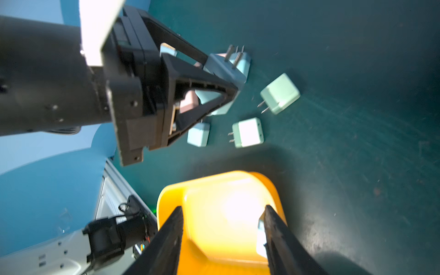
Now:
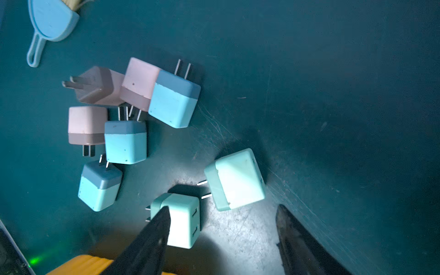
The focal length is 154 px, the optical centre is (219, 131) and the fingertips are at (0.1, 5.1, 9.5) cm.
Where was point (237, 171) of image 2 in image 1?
[280, 84]
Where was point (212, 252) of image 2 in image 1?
[275, 150]
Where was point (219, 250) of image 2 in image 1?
[279, 146]
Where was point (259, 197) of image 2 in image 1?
[296, 93]
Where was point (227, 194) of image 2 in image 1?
[275, 97]
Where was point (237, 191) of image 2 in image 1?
[282, 93]
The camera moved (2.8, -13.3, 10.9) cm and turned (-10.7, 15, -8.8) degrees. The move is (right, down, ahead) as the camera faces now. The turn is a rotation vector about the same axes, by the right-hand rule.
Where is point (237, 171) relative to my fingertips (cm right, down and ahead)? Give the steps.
Same point in image 1: (280, 84)
Lens distortion: small, but non-square pixels can throw off triangulation
Estimated depth: about 13.1 cm
Right of the camera: about 1.6 cm
Down from the camera: about 3.2 cm
From the fingertips = (right, down, depth) - fingertips = (1.6, 3.2, 13.1) - (0.1, 5.1, 9.5) = (1.5, -1.9, 3.6) cm
If I closed now, would that point be between the fingertips? no
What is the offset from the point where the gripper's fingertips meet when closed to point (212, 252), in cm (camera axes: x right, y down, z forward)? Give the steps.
Same point in image 1: (275, 150)
Lens distortion: small
Corrected for the turn = (275, 150) rotated by (10.7, -15, 8.8) degrees = (231, 126)
Disparity in y = 126 - 252 = -126 px
Pixels from centre = 126 - 131 = -5 px
Depth = (focal length * move down - pixels from centre * move ahead) / disparity = (154 * (-13.3) - (-5) * 10.9) / (-126) = (-2048.2 - (-54.5)) / (-126) = -1993.7 / (-126) = 15.8 cm
Right of the camera: about -0.7 cm
Down from the camera: about 11.6 cm
From the fingertips = (right, down, depth) - fingertips = (-0.7, 11.6, 15.8) - (0.1, 5.1, 9.5) = (-0.8, 6.5, 6.3) cm
If I closed now, would that point be between the fingertips? no
